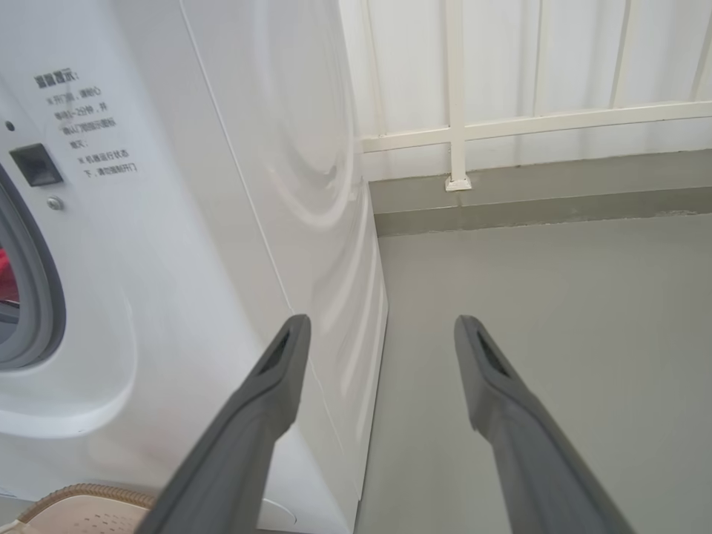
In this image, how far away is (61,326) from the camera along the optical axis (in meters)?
0.278

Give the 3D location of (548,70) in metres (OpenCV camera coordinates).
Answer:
(0.483, -0.495, 0.870)

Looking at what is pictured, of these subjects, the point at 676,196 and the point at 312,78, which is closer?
the point at 312,78

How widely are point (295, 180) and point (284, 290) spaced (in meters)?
0.091

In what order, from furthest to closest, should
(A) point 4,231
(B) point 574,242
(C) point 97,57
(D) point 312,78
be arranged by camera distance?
(B) point 574,242 > (D) point 312,78 > (A) point 4,231 > (C) point 97,57

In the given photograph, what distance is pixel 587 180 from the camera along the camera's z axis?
968 mm

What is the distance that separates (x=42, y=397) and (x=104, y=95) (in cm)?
34.1

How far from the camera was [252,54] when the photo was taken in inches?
9.03

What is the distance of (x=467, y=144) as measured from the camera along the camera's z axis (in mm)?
1069

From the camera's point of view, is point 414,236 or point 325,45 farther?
point 414,236

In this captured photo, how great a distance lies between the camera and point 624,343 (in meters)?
0.573

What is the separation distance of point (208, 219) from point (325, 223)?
184mm

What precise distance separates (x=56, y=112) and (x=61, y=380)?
27.1 cm

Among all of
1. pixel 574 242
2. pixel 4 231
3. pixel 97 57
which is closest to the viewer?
pixel 97 57

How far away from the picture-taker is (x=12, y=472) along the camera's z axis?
1.423 ft

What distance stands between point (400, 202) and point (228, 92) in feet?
2.653

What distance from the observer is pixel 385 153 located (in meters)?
1.043

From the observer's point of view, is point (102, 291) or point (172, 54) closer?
point (172, 54)

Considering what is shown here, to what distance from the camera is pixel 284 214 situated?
10.51 inches

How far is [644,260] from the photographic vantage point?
29.14 inches

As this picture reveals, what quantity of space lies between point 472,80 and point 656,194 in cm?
56.1

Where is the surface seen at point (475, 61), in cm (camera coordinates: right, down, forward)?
(30.3, -52.2, 88.8)

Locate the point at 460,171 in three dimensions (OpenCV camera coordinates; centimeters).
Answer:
(27.9, -25.6, 95.5)
